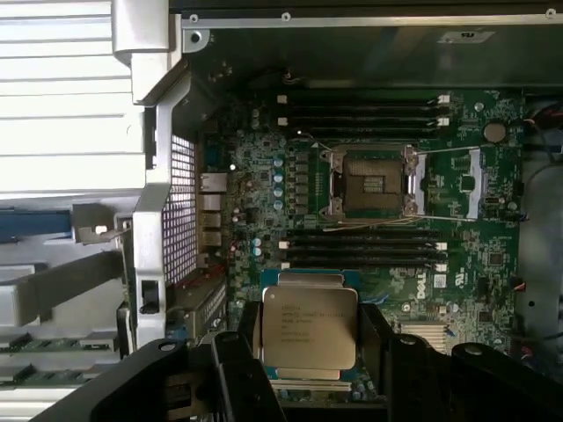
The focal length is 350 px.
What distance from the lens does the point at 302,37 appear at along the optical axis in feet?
0.677

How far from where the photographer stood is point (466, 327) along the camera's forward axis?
345 mm

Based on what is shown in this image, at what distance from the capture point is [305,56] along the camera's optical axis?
0.252 metres

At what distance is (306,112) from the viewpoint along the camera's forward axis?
1.098 ft

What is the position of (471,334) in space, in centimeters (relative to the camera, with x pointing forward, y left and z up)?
(34.5, -19.3, -12.0)

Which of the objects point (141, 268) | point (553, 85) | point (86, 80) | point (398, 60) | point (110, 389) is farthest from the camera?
point (86, 80)

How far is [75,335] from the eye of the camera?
37.6 cm

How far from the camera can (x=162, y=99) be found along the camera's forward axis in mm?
207

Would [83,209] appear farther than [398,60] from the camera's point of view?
Yes

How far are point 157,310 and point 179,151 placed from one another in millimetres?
118

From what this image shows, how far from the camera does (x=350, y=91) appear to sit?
1.102ft

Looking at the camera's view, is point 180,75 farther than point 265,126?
No

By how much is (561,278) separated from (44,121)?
56.1 cm

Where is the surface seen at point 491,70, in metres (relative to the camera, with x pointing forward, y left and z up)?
(0.281, -0.173, 0.119)

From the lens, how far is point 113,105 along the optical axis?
0.363 metres

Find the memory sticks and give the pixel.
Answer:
(361, 249)

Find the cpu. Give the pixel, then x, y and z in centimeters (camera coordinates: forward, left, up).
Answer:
(310, 328), at (13.5, -1.1, -4.4)

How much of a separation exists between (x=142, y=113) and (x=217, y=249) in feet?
0.550

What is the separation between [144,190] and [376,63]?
197 mm
